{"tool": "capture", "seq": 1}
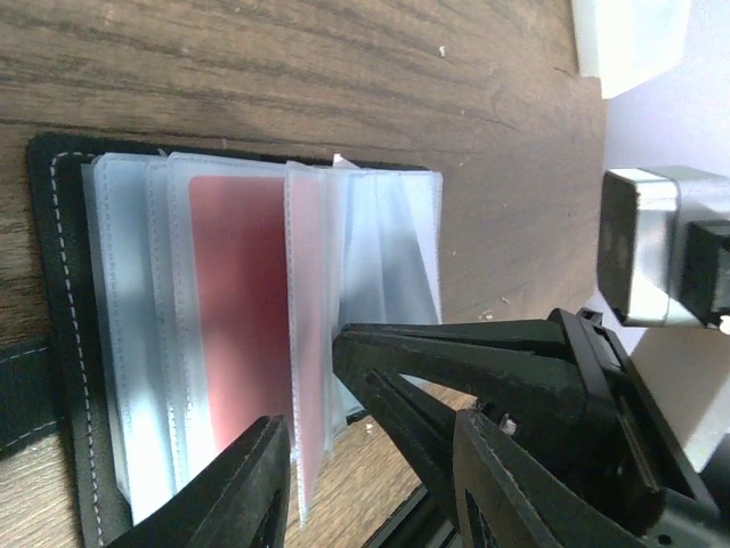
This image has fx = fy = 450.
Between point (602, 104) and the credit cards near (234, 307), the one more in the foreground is the credit cards near (234, 307).
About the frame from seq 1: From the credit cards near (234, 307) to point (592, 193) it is fifty-four centimetres.
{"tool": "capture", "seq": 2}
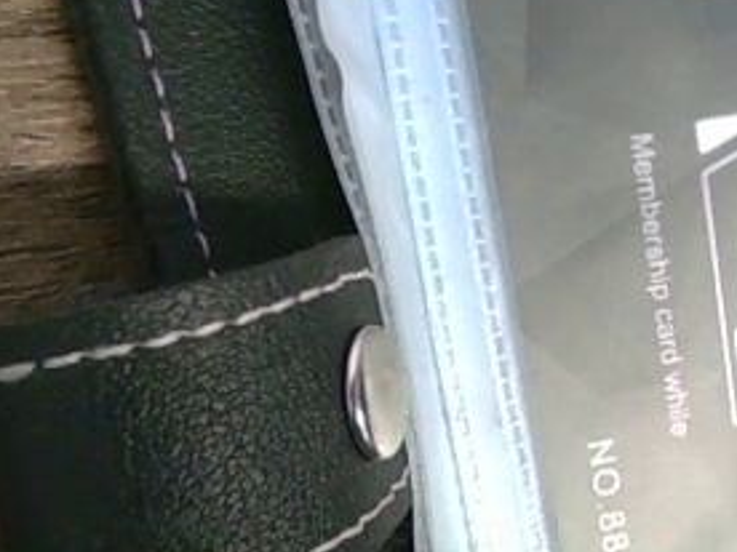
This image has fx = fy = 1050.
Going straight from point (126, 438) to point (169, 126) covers three centimetres.
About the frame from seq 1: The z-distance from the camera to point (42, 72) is nine centimetres.
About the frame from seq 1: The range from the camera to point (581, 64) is forty-one centimetres.
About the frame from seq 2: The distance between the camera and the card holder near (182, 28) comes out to eight centimetres.
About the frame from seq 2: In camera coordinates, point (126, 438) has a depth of six centimetres.
